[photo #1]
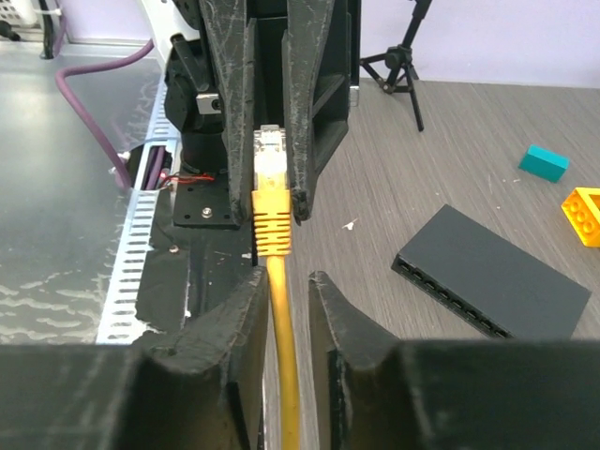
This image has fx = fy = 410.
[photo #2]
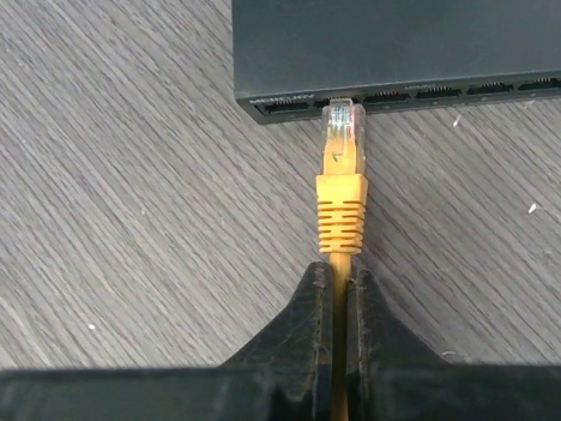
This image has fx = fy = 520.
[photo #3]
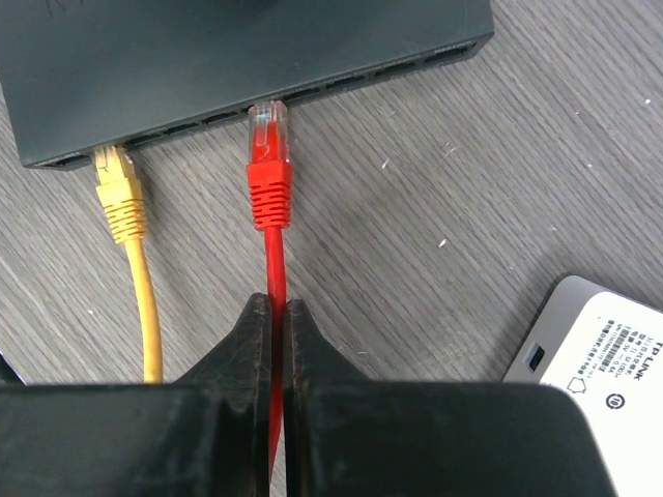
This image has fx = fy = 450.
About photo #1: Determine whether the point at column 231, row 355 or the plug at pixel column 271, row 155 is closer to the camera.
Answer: Should be the point at column 231, row 355.
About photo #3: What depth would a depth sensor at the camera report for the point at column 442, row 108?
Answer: Around 15.8 cm.
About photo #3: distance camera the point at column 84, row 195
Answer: It's about 16.9 cm away.
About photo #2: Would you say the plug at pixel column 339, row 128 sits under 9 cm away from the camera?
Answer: no
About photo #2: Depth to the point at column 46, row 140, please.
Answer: The point at column 46, row 140 sits about 18.3 cm away.
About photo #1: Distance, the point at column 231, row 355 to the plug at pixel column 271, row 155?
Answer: Estimated: 7.9 cm.
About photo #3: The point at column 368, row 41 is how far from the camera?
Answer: 13.6 cm, roughly.
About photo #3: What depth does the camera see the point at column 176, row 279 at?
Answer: 17.0 cm.
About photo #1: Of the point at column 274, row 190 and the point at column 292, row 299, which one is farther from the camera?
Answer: The point at column 292, row 299, by depth.
